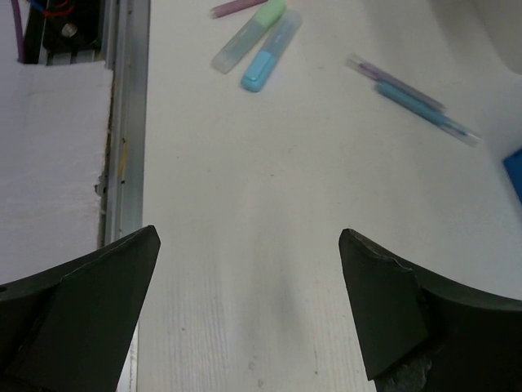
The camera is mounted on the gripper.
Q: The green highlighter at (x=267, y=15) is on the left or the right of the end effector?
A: right
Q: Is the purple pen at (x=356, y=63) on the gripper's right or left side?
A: right
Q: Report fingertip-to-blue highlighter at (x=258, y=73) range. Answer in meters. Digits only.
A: 0.255
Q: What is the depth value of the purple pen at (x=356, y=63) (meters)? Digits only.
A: 0.366
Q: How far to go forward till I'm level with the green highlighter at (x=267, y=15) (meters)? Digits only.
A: 0.326
